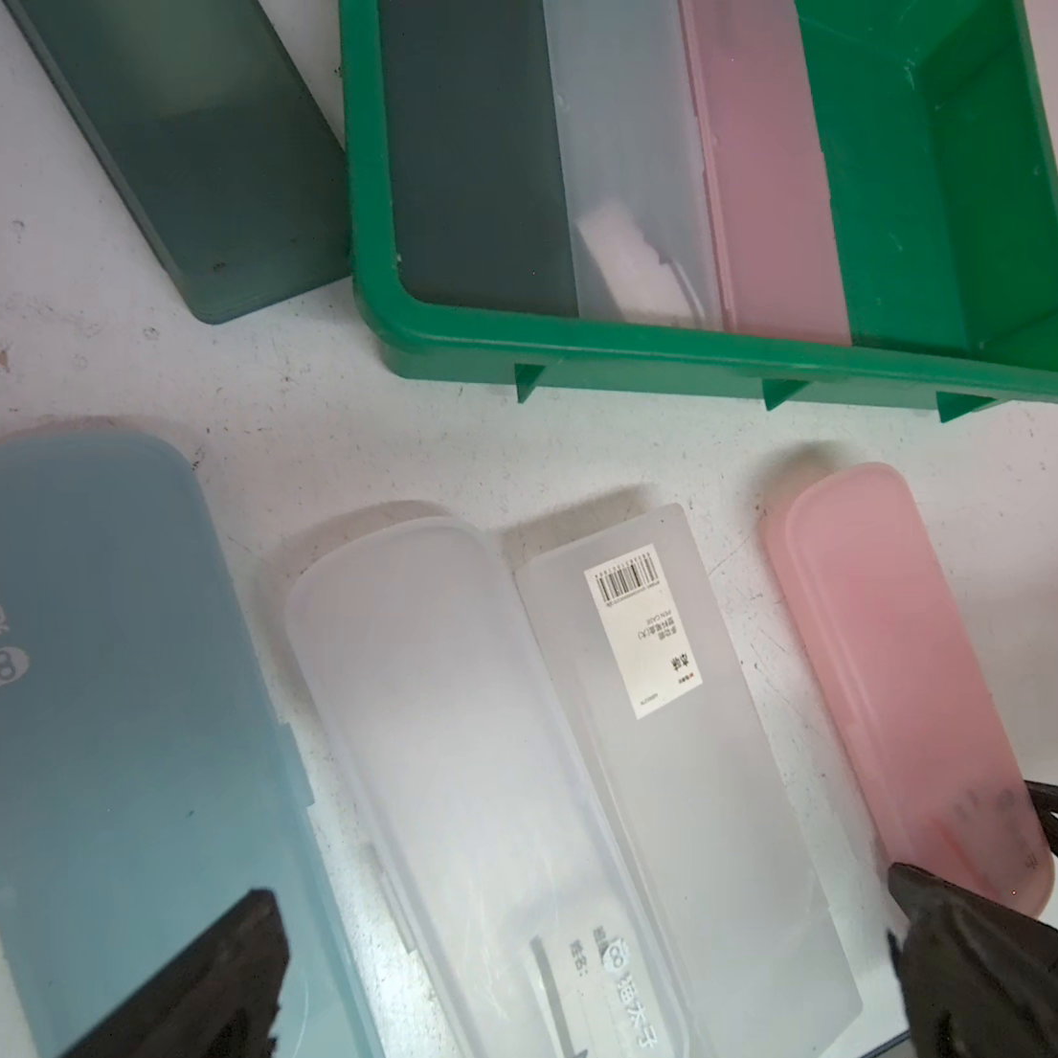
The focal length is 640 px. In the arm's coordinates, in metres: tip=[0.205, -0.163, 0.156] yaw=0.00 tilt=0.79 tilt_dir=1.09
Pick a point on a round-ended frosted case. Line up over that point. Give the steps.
Round-ended frosted case: pixel (466, 797)
Where the gripper would land: (422, 809)
Error right in the picture ~ 0.014 m
Error up in the picture ~ 0.003 m
Picture right, in the arm's axes = (cos(yaw), sin(yaw)) = (cos(0.00), sin(0.00)) = (1.000, 0.000)
Picture up, in the arm's axes = (-sin(yaw), cos(yaw)) = (0.000, 1.000)
Move = error right * picture right + error up * picture up = 0.014 * (1.000, 0.000) + 0.003 * (0.000, 1.000) = (0.014, 0.003) m
New position = tip + move = (0.205, -0.163) + (0.014, 0.003) = (0.219, -0.160) m
Distance to move = sqrt(0.014**2 + 0.003**2) = 0.014 m
Lined up before the move (within 0.02 m)? 0.014 < 0.02, so yes
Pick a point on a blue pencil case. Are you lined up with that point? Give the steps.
Blue pencil case: pixel (108, 757)
Where the gripper would land: (422, 809)
Error right in the picture ~ -0.087 m
Error up in the picture ~ 0.018 m
Picture right, in the arm's axes = (cos(yaw), sin(yaw)) = (cos(0.00), sin(0.00)) = (1.000, 0.000)
Picture up, in the arm's axes = (-sin(yaw), cos(yaw)) = (0.000, 1.000)
Move = error right * picture right + error up * picture up = -0.087 * (1.000, 0.000) + 0.018 * (0.000, 1.000) = (-0.087, 0.018) m
New position = tip + move = (0.205, -0.163) + (-0.087, 0.018) = (0.118, -0.145) m
Distance to move = sqrt((-0.087)**2 + 0.018**2) = 0.089 m
Lined up (within 0.02 m)? 0.089 >= 0.02, so no
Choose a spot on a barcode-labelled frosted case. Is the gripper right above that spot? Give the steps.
Barcode-labelled frosted case: pixel (676, 775)
Where the gripper would land: (422, 809)
Error right in the picture ~ 0.092 m
Error up in the picture ~ 0.007 m
Picture right, in the arm's axes = (cos(yaw), sin(yaw)) = (cos(0.00), sin(0.00)) = (1.000, 0.000)
Picture up, in the arm's axes = (-sin(yaw), cos(yaw)) = (0.000, 1.000)
Move = error right * picture right + error up * picture up = 0.092 * (1.000, 0.000) + 0.007 * (0.000, 1.000) = (0.092, 0.007) m
New position = tip + move = (0.205, -0.163) + (0.092, 0.007) = (0.297, -0.156) m
Distance to move = sqrt(0.092**2 + 0.007**2) = 0.092 m
Lined up (within 0.02 m)? 0.092 >= 0.02, so no
